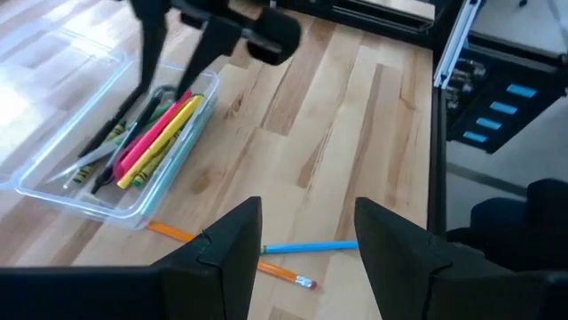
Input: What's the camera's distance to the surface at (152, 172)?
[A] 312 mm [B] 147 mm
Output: A
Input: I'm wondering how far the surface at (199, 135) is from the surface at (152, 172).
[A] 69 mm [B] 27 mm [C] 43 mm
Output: A
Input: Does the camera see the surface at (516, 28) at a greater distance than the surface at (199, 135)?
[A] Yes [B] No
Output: A
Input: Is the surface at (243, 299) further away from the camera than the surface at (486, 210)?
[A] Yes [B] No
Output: B
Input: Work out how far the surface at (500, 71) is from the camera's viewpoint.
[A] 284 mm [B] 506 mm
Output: B
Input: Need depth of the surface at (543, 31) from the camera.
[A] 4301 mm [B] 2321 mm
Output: B
